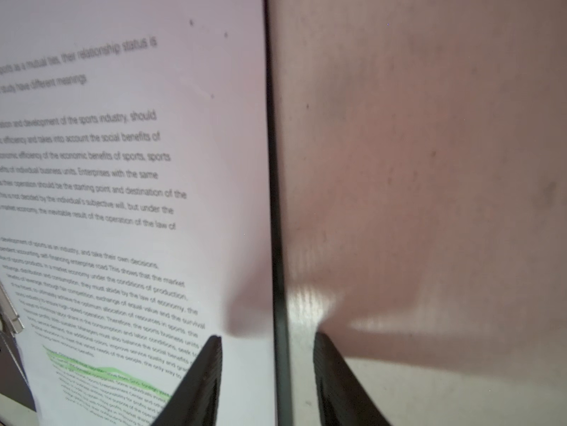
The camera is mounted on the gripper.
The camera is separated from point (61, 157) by 10 centimetres.
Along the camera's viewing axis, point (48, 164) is 10 centimetres out.
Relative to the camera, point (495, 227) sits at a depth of 7 centimetres.
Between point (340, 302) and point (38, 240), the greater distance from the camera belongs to point (38, 240).
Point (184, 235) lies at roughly 10 centimetres from the camera.
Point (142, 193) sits 9 centimetres from the camera.
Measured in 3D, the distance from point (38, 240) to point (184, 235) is 10 centimetres.
